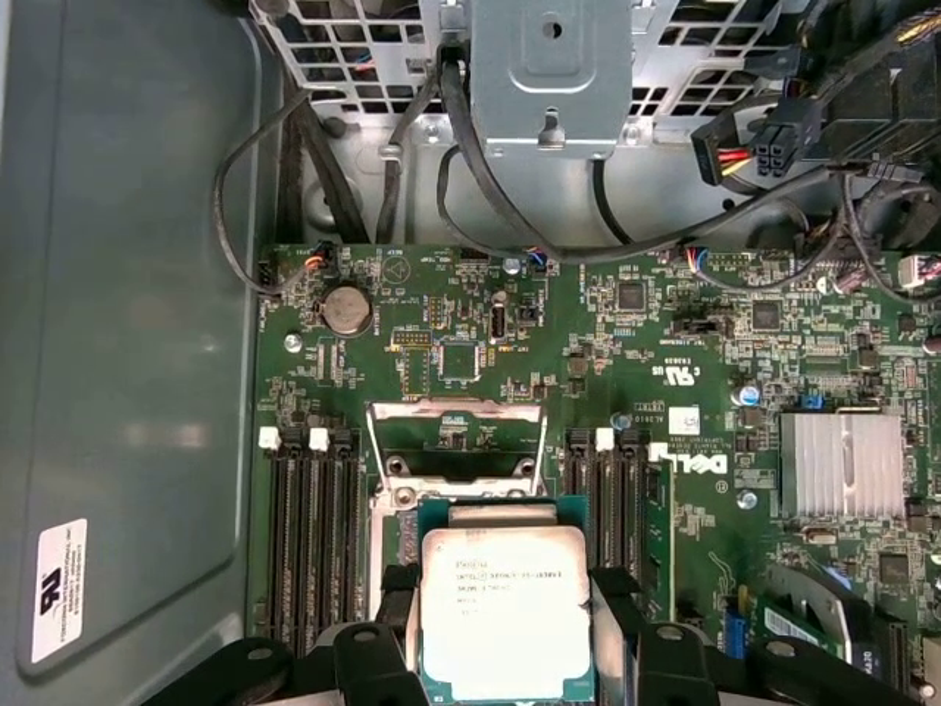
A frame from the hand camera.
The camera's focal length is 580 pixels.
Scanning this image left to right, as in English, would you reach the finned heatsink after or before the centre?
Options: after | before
after
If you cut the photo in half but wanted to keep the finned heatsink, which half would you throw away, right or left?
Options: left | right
left
